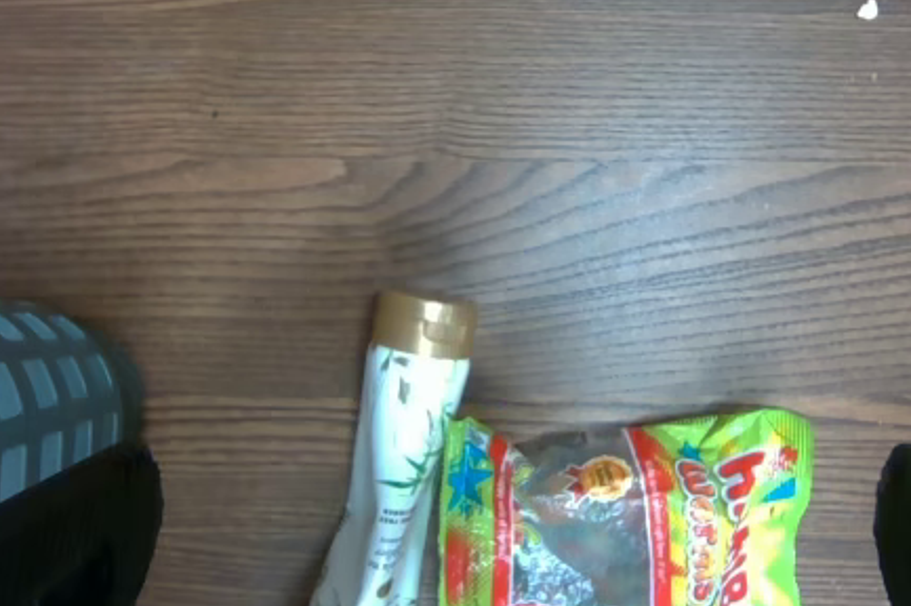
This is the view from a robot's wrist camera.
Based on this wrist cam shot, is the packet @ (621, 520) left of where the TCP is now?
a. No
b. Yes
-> a
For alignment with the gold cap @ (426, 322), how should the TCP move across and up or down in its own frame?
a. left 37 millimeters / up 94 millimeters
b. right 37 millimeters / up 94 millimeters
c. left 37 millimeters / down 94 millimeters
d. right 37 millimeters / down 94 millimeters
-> c
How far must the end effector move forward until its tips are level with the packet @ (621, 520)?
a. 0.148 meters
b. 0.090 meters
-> a
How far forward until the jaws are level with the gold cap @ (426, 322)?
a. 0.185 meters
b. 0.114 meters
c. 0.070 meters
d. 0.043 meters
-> a
